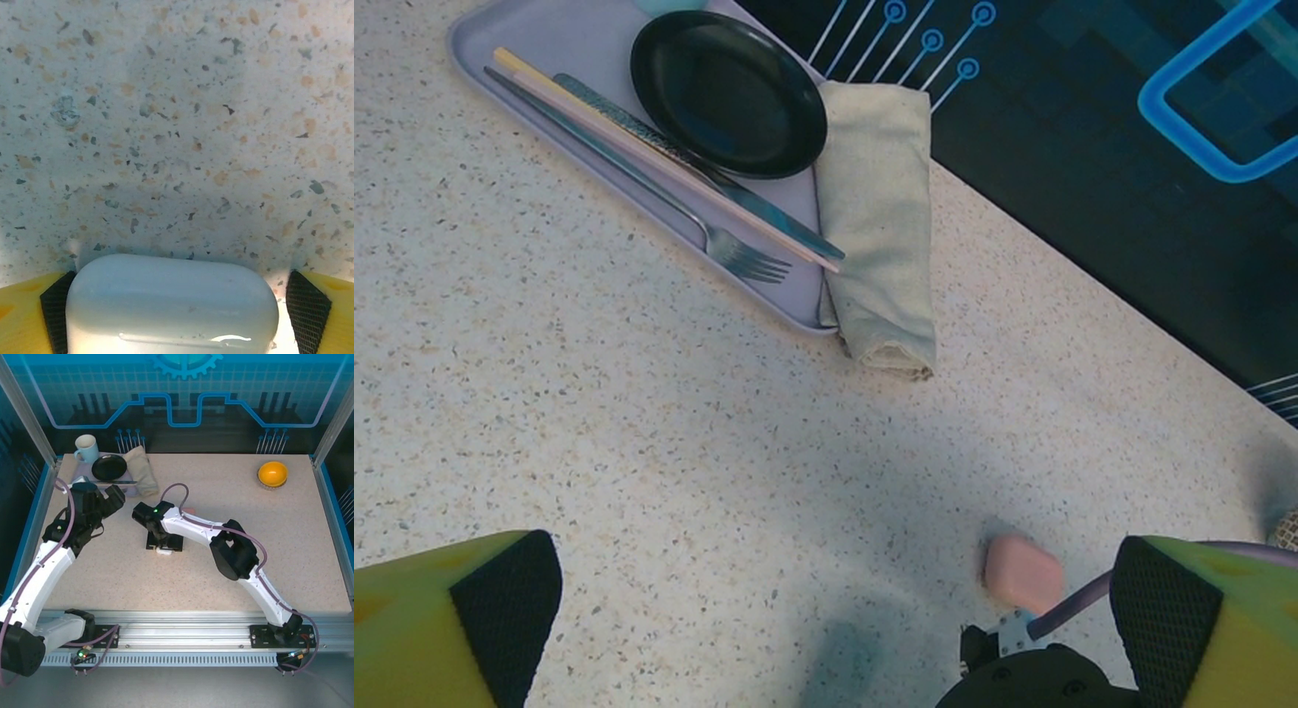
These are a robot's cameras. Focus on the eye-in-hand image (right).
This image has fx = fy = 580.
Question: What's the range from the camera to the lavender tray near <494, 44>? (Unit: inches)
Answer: 14.2 in

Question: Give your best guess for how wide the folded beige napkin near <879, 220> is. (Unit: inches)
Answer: 3.4 in

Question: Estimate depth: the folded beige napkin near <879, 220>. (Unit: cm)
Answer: 43.6 cm

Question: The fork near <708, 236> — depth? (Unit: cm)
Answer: 37.9 cm

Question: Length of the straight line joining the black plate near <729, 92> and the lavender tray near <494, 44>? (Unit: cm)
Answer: 15.5 cm

